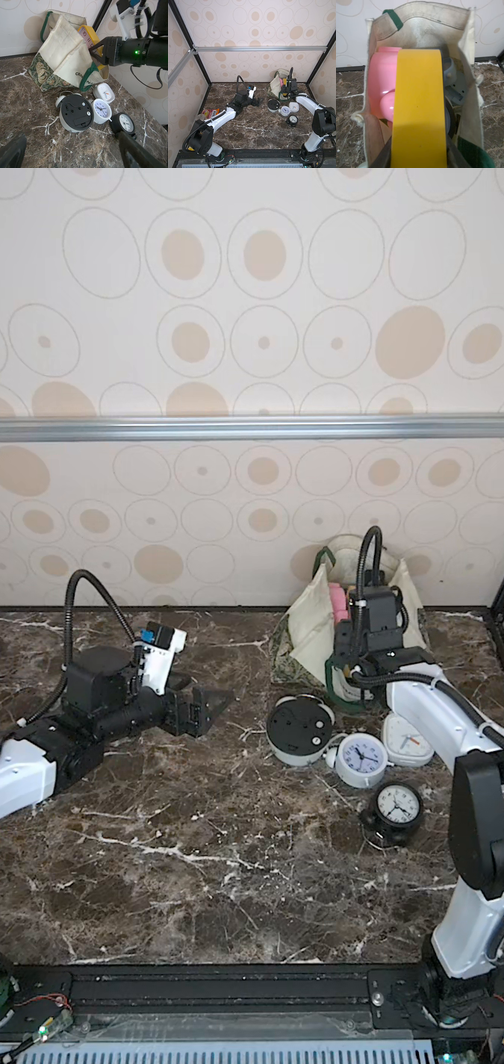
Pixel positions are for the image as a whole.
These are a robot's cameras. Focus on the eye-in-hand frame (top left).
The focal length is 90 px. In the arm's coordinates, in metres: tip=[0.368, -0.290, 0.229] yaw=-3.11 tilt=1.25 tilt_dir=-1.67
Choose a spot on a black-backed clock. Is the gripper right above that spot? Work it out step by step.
Black-backed clock: pixel (76, 113)
Spot straight below the gripper: (41, 162)
Offset right in the image ≈ 0.078 m
Offset up in the image ≈ 0.115 m
Image right, in the arm's axes = (cos(yaw), sin(yaw)) = (cos(-3.11), sin(-3.11)) = (-1.000, -0.032)
Image up, in the arm's axes = (-sin(yaw), cos(yaw)) = (0.032, -1.000)
Move = offset right × image right + offset up × image up = 0.078 × (-1.000, -0.032) + 0.115 × (0.032, -1.000) = (-0.074, -0.117) m
Goal = tip + move = (0.368, -0.290) + (-0.074, -0.117) = (0.294, -0.407) m
Length of the move = √((-0.074)² + (-0.117)²) = 0.138 m
Lined up (within 0.02 m)? 0.138 ≥ 0.02, so no
